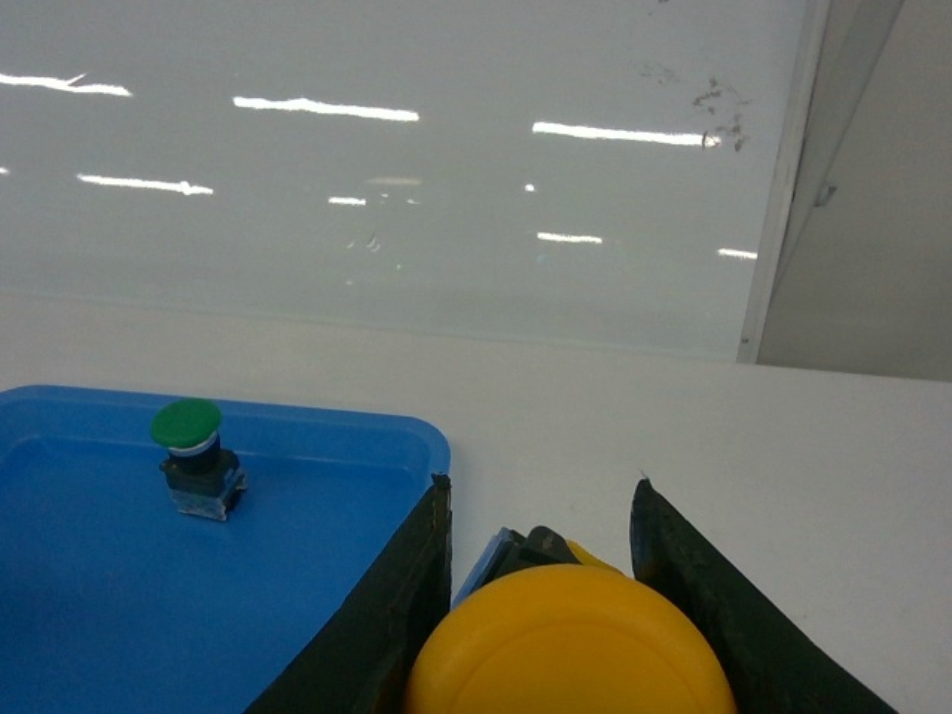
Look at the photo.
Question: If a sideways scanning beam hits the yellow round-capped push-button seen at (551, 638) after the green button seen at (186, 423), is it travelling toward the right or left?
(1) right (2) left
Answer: 1

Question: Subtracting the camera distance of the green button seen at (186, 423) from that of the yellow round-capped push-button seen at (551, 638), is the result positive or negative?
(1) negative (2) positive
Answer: 1

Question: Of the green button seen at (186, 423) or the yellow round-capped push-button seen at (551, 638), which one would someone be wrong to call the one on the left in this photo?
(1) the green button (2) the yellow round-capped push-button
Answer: 2

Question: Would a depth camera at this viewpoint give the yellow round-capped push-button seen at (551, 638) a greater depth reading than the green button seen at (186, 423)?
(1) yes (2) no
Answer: 2

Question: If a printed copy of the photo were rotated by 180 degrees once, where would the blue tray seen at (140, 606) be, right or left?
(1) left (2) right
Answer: 2

